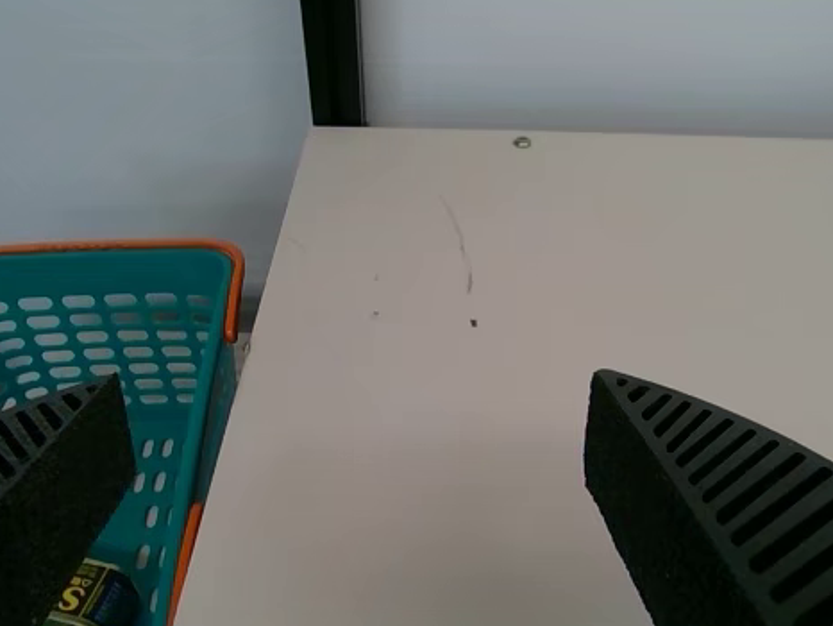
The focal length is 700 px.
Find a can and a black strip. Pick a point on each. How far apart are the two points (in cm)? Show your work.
Can: at (90, 623), depth: about 47.0 cm
Black strip: at (320, 15), depth: about 50.2 cm
Gap across the image: about 45.6 cm
Depth gap = 50.2 - 47.0 = 3.2 cm
Distance = sqrt(gap across the image^2 + depth gap^2) = sqrt(45.6^2 + 3.2^2) = 45.7 cm
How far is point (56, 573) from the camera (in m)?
0.107
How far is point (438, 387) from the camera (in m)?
0.379
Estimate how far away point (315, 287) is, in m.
0.431
